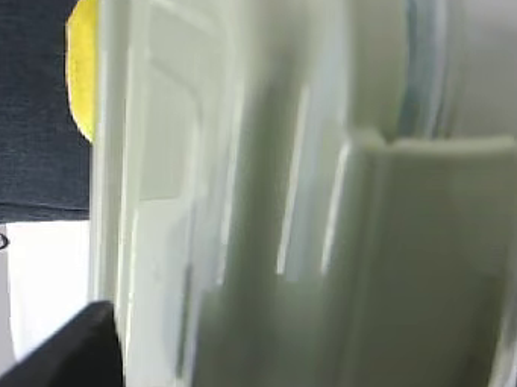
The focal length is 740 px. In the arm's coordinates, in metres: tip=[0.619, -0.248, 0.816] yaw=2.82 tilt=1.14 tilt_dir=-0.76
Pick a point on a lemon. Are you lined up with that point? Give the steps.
Lemon: pixel (79, 76)
Going straight down, the gripper lands at: (495, 325)
Offset right in the picture ≈ -0.163 m
Offset up in the picture ≈ 0.062 m
Picture right, in the arm's axes = (cos(yaw), sin(yaw)) = (cos(2.82), sin(2.82)) = (-0.949, 0.316)
Picture up, in the arm's axes = (-sin(yaw), cos(yaw)) = (-0.316, -0.949)
Move = offset right × picture right + offset up × picture up = -0.163 × (-0.949, 0.316) + 0.062 × (-0.316, -0.949) = (0.135, -0.110) m
Goal = tip + move = (0.619, -0.248) + (0.135, -0.110) = (0.754, -0.358) m
Distance to move = √(0.135² + (-0.110)²) = 0.174 m
Lined up (within 0.02 m)? 0.174 ≥ 0.02, so no
